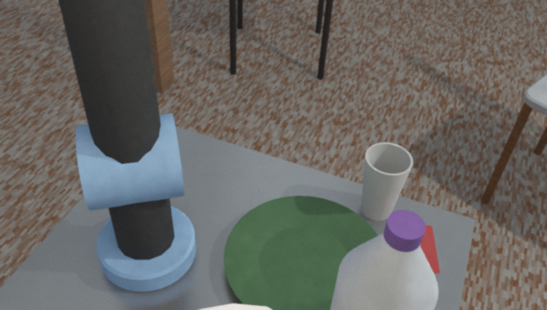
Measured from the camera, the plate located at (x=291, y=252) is 785 millimetres away.
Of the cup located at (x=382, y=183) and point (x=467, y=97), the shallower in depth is the cup located at (x=382, y=183).
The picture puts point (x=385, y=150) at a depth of 812 millimetres.
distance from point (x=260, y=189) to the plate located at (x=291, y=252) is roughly 132 millimetres
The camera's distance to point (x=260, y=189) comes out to 876 millimetres.
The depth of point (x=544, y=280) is 1684 millimetres.
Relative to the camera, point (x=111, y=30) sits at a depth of 501 millimetres.
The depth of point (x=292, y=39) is 2624 millimetres.
